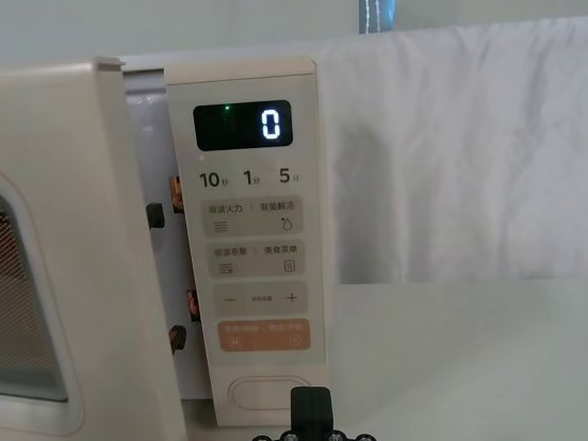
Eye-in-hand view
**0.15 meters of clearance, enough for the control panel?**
Yep.

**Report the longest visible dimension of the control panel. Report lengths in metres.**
0.237 meters.

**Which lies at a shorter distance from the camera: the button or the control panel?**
The control panel.

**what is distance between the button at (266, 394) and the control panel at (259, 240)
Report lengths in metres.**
0.112 meters.

